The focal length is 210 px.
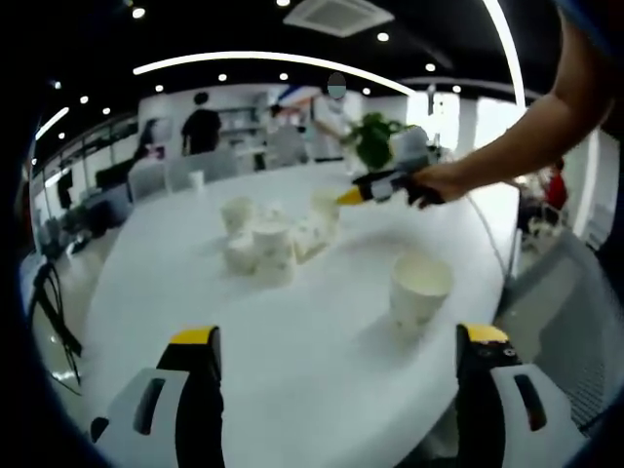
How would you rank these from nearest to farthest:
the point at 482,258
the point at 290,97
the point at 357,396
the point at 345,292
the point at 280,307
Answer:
1. the point at 357,396
2. the point at 280,307
3. the point at 345,292
4. the point at 482,258
5. the point at 290,97

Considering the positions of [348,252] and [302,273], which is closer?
[302,273]

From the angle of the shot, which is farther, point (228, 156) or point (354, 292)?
point (228, 156)

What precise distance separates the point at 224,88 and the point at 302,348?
547.2 centimetres

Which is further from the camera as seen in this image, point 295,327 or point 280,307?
point 280,307

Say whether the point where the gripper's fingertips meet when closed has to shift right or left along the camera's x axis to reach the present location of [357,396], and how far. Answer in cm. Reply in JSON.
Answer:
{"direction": "right", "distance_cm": 2.6}

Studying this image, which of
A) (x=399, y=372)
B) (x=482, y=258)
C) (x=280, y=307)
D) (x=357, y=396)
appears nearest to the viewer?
(x=357, y=396)

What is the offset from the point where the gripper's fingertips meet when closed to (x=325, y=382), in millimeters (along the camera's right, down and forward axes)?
(-4, 91, 45)

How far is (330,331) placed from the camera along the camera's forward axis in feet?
0.750

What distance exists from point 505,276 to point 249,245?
1.556 ft

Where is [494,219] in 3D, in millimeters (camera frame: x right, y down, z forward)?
(571, -68, 565)

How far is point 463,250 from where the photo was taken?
1.280 ft

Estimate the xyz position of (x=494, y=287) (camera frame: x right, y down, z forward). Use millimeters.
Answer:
(289, 85, 280)

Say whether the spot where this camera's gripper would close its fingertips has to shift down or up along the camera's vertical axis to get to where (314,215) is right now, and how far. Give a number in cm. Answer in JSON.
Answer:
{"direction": "up", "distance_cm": 9.2}

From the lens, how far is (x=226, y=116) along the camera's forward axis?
3807mm

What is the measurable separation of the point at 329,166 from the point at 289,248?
1.060 m

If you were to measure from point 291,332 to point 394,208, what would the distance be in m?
0.486

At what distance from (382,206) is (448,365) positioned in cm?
49.8

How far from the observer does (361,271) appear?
1.086ft

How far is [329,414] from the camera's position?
5.44 inches

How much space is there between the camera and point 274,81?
410.0cm

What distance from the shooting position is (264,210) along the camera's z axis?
40.0cm

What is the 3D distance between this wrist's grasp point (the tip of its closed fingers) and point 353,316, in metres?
0.137

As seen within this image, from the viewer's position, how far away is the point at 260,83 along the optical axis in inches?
154.63

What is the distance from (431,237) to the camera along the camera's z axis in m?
0.440

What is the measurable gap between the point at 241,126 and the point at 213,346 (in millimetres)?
5376

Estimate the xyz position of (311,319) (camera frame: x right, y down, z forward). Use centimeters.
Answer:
(-2.6, 10.0, 24.5)
